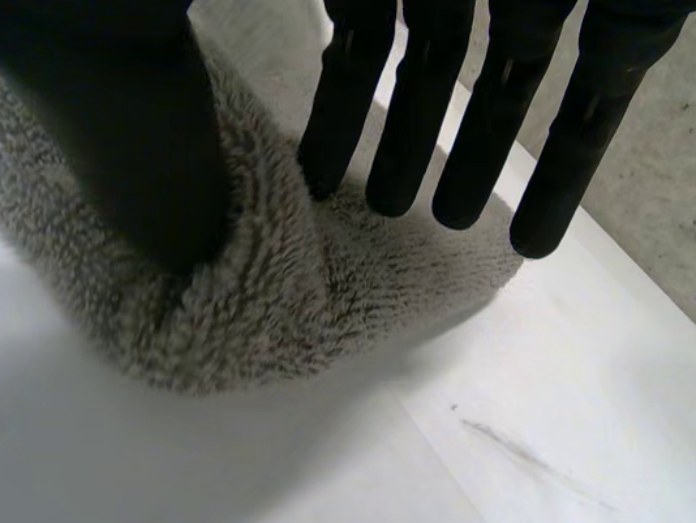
(1) What distance separates the spot at (630, 423) from the spot at (546, 128)?
A. 226 mm B. 483 mm
Solution: B.
(2) Is distance camera to the spot at (549, 119) smaller than 400 mm?
A. No B. Yes
Solution: A.
(3) How far does the spot at (630, 423) lie from the point of view of this shot?
A. 136 mm B. 255 mm
Solution: B.
